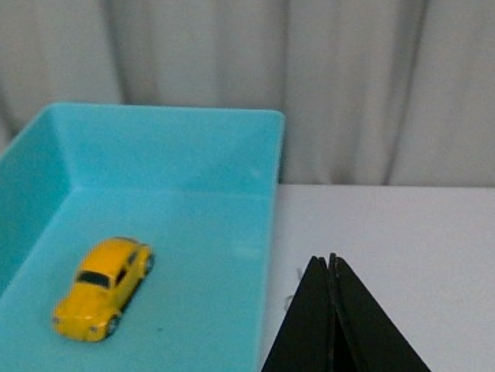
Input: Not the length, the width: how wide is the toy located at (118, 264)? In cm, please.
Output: 4.7 centimeters
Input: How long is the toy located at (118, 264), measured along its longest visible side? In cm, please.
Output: 9.0 centimeters
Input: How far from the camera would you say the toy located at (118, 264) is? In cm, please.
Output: 44.4 centimeters
